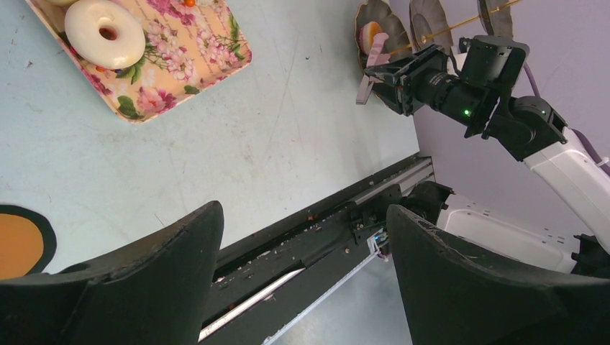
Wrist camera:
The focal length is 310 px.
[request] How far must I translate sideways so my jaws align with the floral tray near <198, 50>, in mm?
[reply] 140 left
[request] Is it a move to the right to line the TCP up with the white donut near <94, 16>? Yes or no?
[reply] no
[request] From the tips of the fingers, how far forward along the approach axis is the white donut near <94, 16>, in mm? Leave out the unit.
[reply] 226
